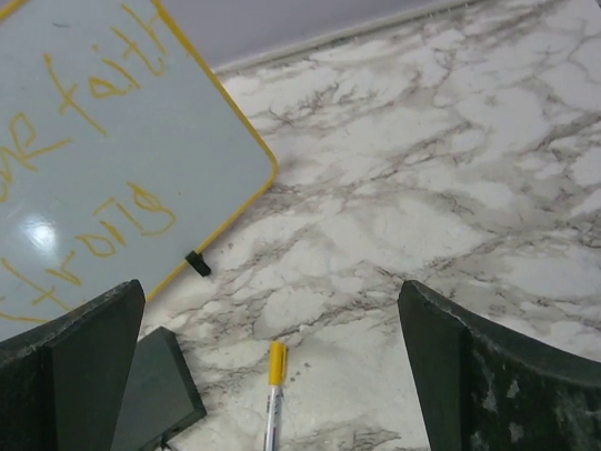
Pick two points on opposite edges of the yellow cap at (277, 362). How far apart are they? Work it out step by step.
Real span ~ 3.9 cm
Opposite edges: (276, 385), (279, 343)
Apparent span = sqrt((279 - 276)**2 + (385 - 343)**2) = 42 px
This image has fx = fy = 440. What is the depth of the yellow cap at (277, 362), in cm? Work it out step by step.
Depth = focal length * real span / apparent span = 440 * 3.9 / 42 = 40.9 cm
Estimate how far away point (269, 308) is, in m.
0.45
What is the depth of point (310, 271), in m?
0.46
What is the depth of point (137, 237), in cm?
44.9
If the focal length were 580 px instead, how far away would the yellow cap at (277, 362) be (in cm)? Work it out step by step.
Depth = focal length * real span / apparent span = 580 * 3.9 / 42 = 53.9 cm
